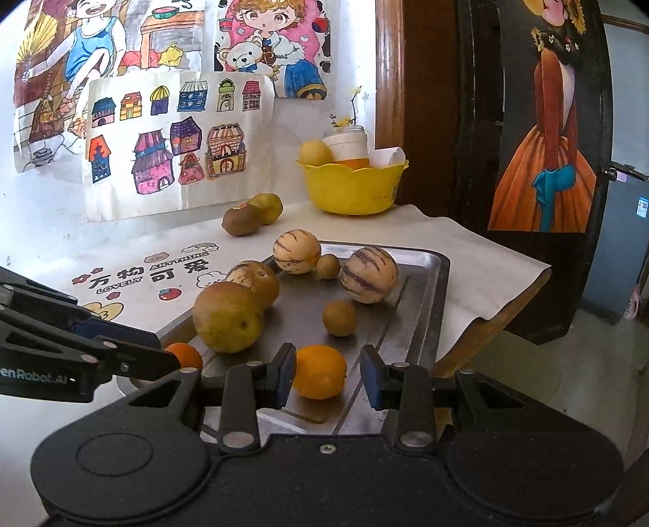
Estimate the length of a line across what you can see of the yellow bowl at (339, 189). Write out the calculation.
Actual size ≈ 16.5 cm
Edge pixels: (307, 189), (398, 187)
Size in pixels = √((398 − 307)² + (189 − 187)²) = 91 px
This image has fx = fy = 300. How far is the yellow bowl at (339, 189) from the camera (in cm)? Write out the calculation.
Depth = focal length × actual size / size in pixels = 300 × 16.5 / 91 = 54.4 cm
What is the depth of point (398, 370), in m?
0.097
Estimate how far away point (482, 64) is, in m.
0.564
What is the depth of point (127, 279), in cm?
32.9
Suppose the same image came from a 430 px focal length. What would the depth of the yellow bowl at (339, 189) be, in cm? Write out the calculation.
Depth = focal length × actual size / size in pixels = 430 × 16.5 / 91 = 78.0 cm
